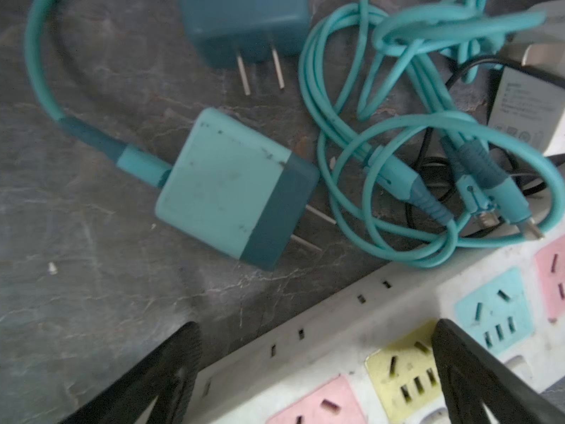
Q: If the gripper were directly over the light teal charger plug located at column 232, row 188 but should be over the white power strip located at column 327, row 322, which way should it shift to correct the error, left or right?
A: Right.
Q: Always grabbing the rightmost remaining item in view, which of the white power strip located at column 327, row 322 or the light teal charger plug located at column 232, row 188 gets picked second?
A: The light teal charger plug.
